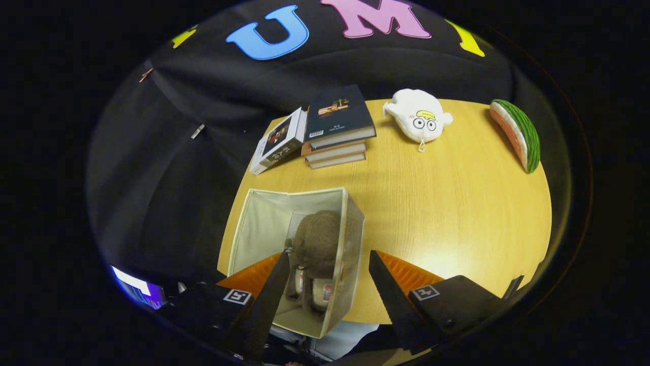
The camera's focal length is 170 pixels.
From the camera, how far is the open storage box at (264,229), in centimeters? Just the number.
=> 35.6
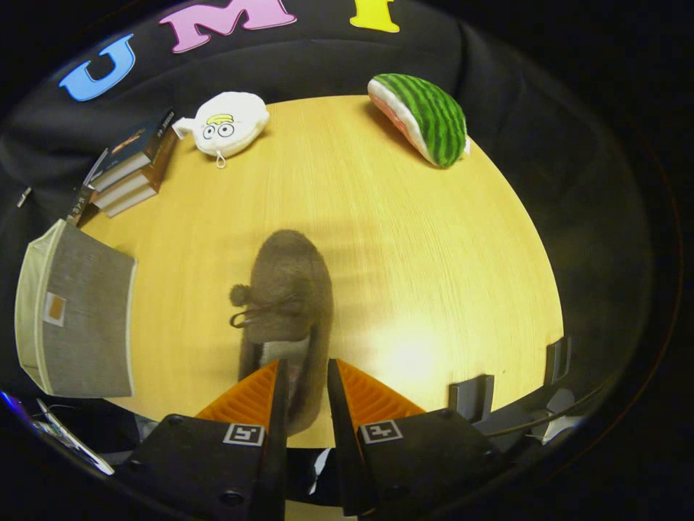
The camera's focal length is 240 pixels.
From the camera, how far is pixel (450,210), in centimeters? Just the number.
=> 31.1
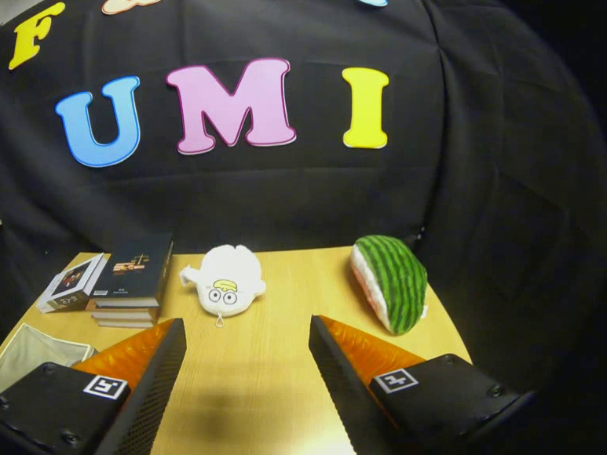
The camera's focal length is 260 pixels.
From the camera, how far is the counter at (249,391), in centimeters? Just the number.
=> 36.1
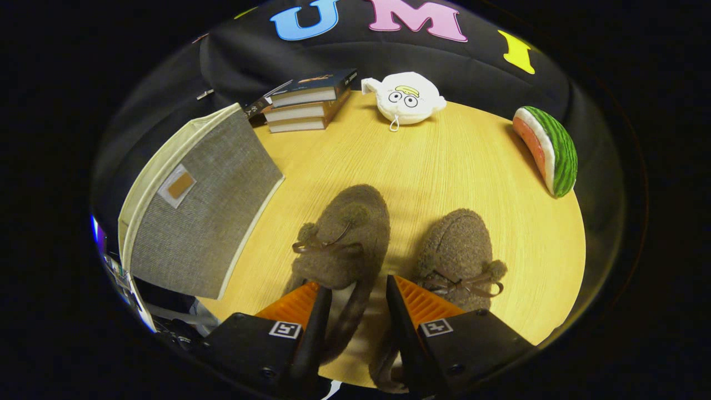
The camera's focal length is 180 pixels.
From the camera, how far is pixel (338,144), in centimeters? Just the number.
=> 34.6
